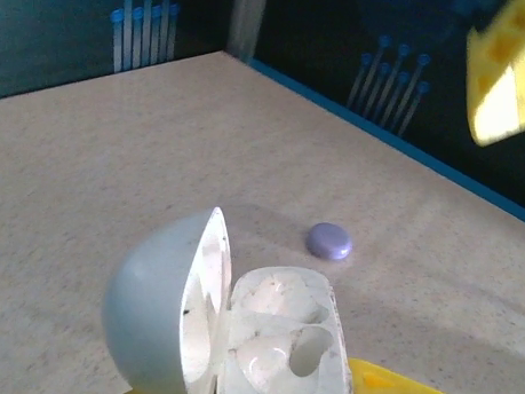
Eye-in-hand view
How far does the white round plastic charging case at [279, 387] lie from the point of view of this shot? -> approximately 6.4 cm
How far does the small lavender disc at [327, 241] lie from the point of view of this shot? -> approximately 48.7 cm
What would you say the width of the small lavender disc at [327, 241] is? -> approximately 5.1 cm
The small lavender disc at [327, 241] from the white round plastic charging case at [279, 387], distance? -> approximately 42.6 cm
